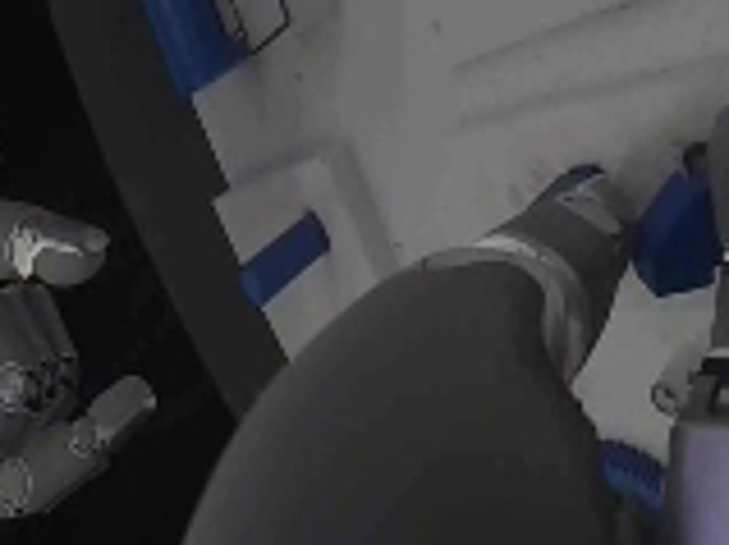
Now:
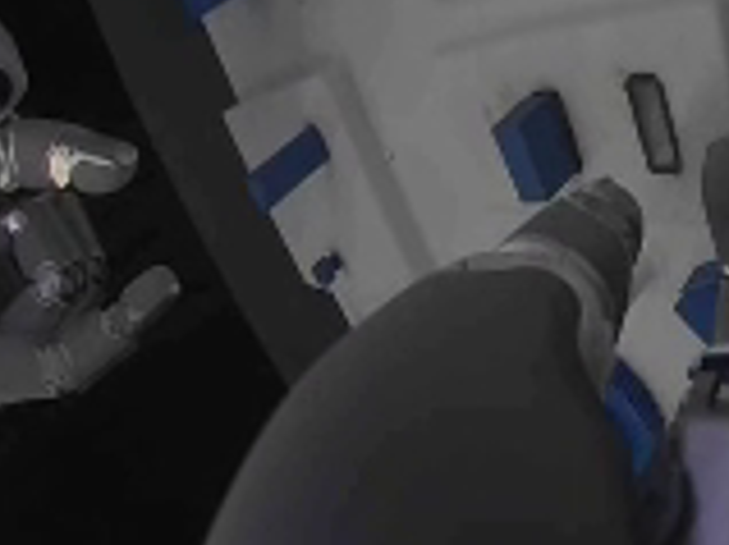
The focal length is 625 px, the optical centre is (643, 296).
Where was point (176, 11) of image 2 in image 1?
[164, 90]
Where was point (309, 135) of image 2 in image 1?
[307, 223]
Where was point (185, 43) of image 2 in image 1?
[173, 126]
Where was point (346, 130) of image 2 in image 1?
[348, 217]
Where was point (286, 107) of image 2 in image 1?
[282, 193]
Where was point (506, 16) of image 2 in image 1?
[539, 85]
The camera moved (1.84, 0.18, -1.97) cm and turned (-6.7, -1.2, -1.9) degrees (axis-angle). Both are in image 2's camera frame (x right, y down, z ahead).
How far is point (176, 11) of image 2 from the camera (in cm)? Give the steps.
Same point in image 1: (164, 90)
Lens distortion: too large to triangulate
Depth ~ 34.0 cm
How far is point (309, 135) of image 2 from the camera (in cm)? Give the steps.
Same point in image 1: (307, 223)
Lens distortion: too large to triangulate
Depth ~ 25.6 cm
